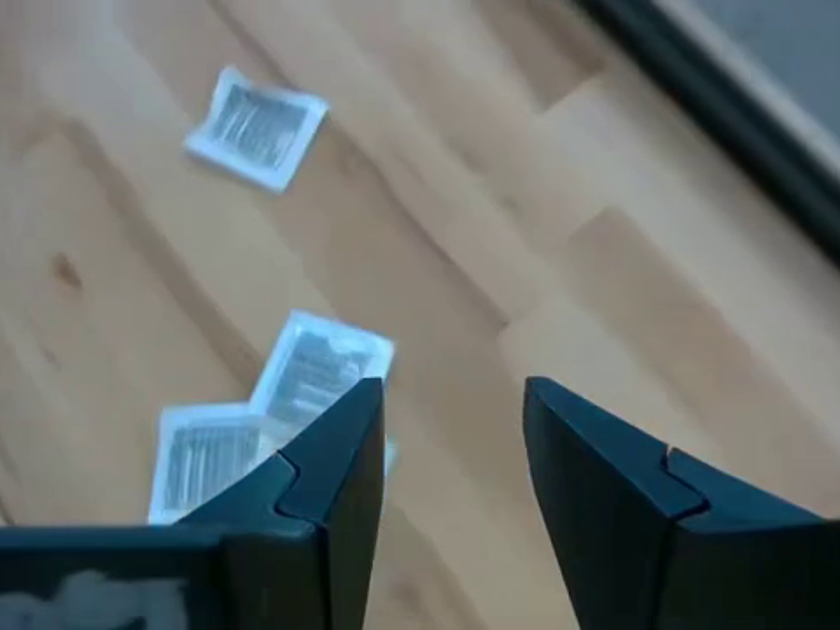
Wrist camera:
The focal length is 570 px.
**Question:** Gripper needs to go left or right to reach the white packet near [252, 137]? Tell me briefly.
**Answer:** My answer: left.

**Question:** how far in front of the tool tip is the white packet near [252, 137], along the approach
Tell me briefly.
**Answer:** 19.4 cm.

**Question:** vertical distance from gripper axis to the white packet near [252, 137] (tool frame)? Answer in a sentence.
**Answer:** Jog 3.7 cm up.

